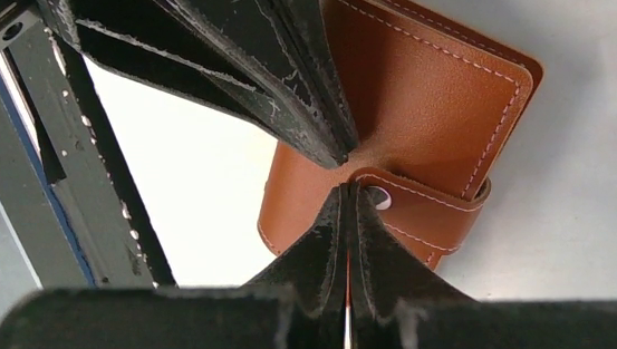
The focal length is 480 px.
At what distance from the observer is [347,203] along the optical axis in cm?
12.7

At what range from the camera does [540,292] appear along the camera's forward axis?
0.167 metres

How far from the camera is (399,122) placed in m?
0.138

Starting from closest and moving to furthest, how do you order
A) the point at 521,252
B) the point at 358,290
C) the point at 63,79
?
the point at 358,290
the point at 521,252
the point at 63,79

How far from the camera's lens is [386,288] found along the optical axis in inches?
3.00

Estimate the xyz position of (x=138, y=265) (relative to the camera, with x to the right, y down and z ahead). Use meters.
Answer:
(-0.096, 0.052, 0.289)

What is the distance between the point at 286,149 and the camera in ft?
0.533

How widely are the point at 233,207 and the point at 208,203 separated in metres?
0.016

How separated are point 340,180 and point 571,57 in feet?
0.258

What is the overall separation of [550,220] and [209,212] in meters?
0.156

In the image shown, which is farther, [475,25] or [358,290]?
[475,25]

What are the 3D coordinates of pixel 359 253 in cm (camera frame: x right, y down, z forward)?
(1.0, 1.5, 9.3)

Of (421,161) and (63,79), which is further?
(63,79)

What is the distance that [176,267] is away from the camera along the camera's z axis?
0.274 meters

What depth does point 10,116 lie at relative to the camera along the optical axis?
29.2 centimetres

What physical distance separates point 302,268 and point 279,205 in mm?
85

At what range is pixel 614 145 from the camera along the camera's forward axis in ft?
0.444

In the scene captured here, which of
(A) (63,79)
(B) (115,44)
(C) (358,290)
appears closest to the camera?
(C) (358,290)

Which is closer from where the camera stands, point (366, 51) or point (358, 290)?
point (358, 290)

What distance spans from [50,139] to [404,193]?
0.227 metres

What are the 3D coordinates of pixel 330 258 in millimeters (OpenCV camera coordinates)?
(4, 16, 92)

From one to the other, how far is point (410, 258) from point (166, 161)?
178mm

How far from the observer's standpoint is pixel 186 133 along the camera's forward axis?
0.229 meters
